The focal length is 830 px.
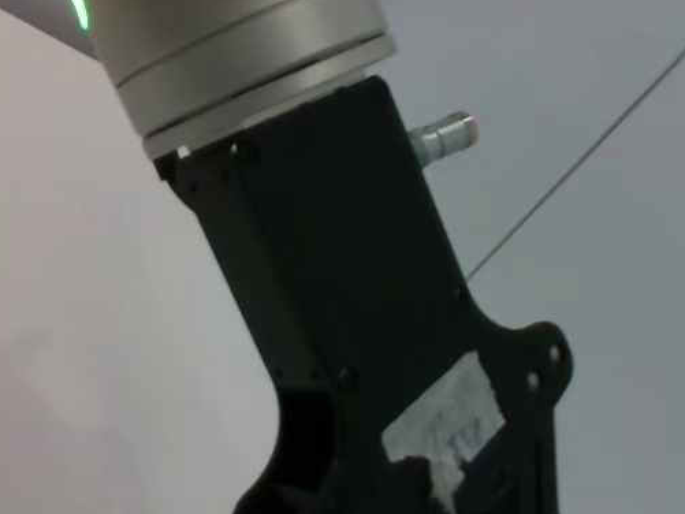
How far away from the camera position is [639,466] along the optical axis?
38.5cm

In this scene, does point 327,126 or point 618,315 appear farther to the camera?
point 618,315

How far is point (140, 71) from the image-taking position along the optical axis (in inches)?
4.66

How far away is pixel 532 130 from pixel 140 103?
0.397m

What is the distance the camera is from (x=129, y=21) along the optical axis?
115 millimetres

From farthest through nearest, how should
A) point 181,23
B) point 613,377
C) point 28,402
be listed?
point 613,377, point 28,402, point 181,23

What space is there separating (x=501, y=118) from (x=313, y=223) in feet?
1.326

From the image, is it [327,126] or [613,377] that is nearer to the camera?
[327,126]

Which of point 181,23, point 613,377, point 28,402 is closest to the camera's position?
point 181,23

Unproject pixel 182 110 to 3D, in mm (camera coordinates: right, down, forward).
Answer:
(-23, -21, 118)

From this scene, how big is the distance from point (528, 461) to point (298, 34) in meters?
0.091

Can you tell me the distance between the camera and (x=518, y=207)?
48.0cm

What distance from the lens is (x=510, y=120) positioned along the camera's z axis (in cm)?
50.4

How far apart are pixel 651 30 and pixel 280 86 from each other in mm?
384

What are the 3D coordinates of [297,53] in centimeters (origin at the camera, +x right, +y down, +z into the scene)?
(-0.6, -2.8, 11.5)

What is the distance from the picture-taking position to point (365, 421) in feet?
0.439

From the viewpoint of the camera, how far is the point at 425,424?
5.56 inches

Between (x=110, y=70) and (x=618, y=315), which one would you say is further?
(x=618, y=315)

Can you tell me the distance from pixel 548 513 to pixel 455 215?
367 mm

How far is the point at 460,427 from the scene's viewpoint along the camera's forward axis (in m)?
0.145

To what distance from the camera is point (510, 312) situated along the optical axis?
0.465 metres

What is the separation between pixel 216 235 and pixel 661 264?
322mm

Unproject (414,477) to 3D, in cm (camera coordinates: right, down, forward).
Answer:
(1.2, 3.7, 13.9)
